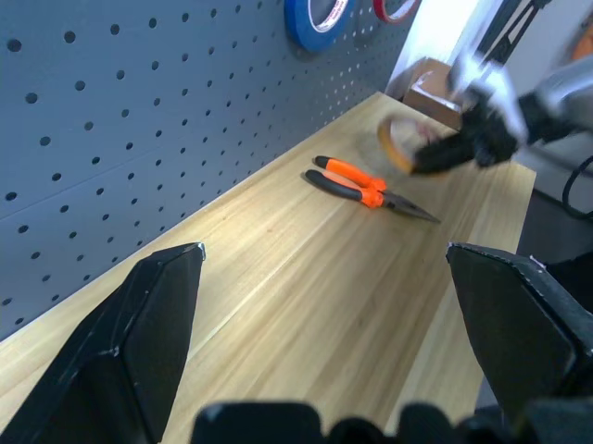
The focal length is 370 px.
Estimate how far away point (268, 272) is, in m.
0.324
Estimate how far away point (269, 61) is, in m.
0.313
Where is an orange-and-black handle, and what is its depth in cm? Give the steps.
Position in the image: (369, 196)
Edges: (304, 174), (383, 202)
Apparent size = sqrt((383 - 304)^2 + (202 - 174)^2) = 84 px
True size ≈ 9.3 cm
Depth = focal length * true size / apparent size = 370 * 9.3 / 84 = 41.0 cm
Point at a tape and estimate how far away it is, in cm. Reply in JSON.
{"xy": [316, 37], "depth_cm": 32.7}
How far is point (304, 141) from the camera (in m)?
0.469
